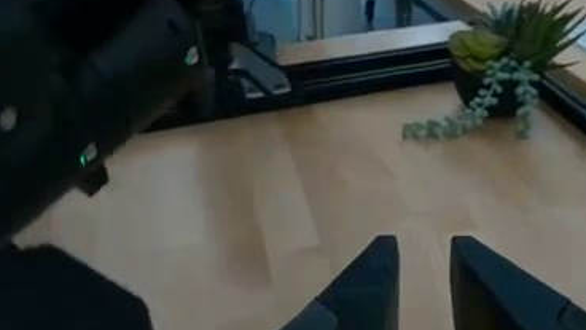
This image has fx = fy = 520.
lens-to-spot at pixel (x=503, y=161) distance: 47 centimetres
lens-to-spot at pixel (x=515, y=160) distance: 47 centimetres
lens-to-spot at pixel (x=503, y=110) distance: 51 centimetres
lens-to-spot at pixel (x=128, y=275) distance: 41 centimetres
